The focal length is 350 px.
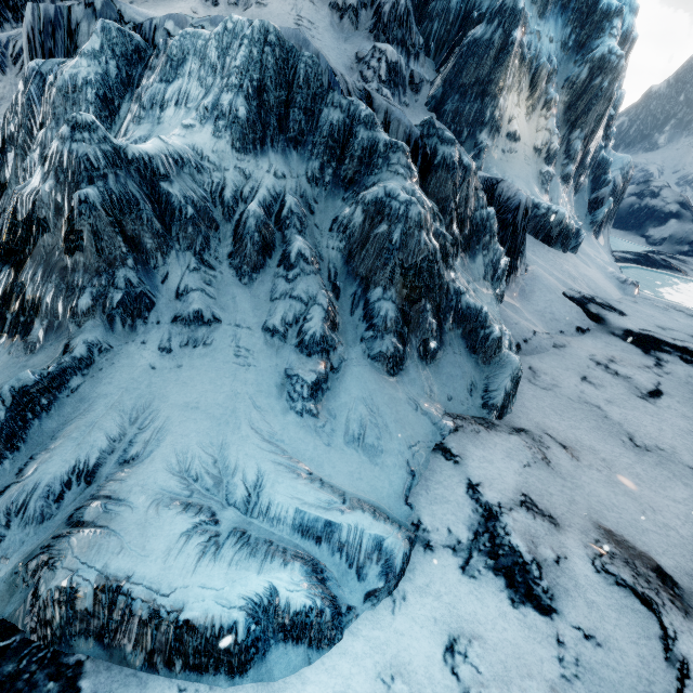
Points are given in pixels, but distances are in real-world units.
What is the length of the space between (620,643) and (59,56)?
12572 millimetres

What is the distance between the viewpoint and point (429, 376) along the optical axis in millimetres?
6082

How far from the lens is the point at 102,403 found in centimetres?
389

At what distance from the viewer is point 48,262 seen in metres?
4.27

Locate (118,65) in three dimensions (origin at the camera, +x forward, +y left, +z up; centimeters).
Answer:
(634, 417, 514)

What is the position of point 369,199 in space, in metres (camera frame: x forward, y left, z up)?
(5.82, -0.39, 2.46)

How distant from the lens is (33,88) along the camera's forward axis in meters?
6.14

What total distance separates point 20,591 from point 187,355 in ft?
8.57

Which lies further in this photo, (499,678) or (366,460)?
(366,460)

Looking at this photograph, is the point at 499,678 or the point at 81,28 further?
the point at 81,28

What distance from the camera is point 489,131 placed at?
1545 centimetres

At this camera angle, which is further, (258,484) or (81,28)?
(81,28)

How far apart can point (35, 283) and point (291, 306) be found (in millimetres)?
3134

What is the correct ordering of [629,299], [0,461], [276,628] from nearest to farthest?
[276,628], [0,461], [629,299]

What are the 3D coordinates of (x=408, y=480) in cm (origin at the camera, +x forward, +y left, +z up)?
(456, -82, -176)

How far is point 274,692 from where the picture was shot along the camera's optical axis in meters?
2.82

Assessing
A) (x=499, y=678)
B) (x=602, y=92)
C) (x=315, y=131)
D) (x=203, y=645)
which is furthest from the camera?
(x=602, y=92)

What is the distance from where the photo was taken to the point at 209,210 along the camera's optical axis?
514 centimetres

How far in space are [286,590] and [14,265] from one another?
194 inches

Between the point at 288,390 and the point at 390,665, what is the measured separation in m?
2.94

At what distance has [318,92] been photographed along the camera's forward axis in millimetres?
6363

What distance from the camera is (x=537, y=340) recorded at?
9.13 meters

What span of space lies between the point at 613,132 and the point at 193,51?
83.8ft
